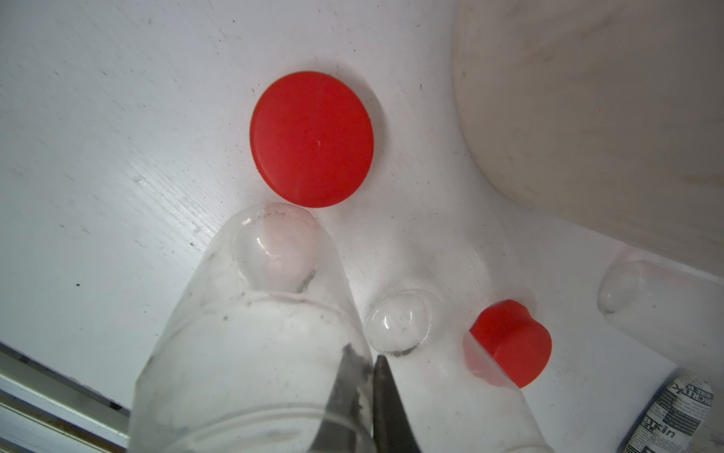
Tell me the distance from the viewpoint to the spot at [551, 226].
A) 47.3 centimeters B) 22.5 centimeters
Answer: B
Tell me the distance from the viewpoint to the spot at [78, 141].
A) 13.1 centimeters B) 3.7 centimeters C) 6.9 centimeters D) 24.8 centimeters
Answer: A
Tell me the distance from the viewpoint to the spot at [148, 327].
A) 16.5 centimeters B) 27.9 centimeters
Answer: A
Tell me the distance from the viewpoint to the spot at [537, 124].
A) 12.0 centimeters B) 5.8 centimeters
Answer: A
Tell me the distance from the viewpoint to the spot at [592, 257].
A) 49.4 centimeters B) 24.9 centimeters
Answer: B
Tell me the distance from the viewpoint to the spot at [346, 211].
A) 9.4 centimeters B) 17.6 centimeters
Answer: B
